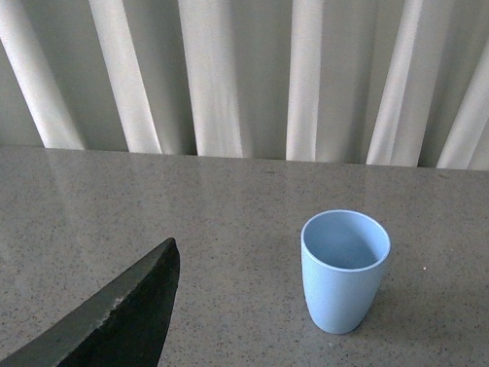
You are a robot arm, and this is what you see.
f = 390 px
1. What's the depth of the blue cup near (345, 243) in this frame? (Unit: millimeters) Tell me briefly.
The distance between the lens and the blue cup near (345, 243) is 396mm.
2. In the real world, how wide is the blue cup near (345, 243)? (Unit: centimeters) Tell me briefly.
The width of the blue cup near (345, 243) is 7.0cm.
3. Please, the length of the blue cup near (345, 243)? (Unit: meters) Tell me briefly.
The maximum extent of the blue cup near (345, 243) is roughly 0.117m.
